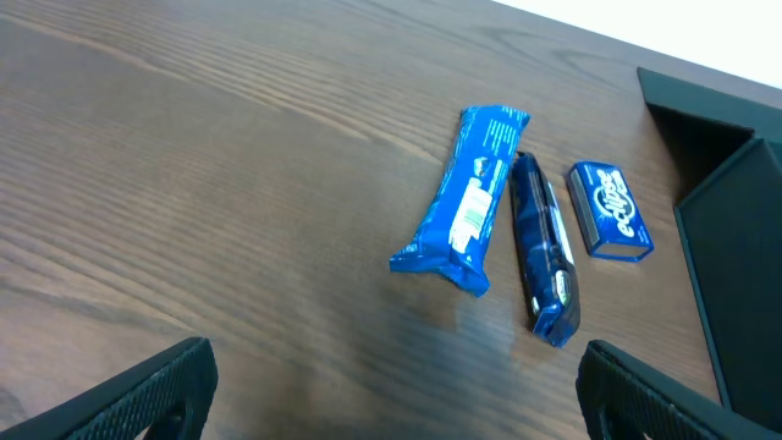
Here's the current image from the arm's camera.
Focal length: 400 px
which way does the blue packet at pixel (446, 248) need to move to get to the small blue Eclipse box at pixel (617, 238)? left or right?
(A) left
(B) right
B
Does the small blue Eclipse box at pixel (617, 238) have a width smaller than 9 cm?
(A) No
(B) Yes
B
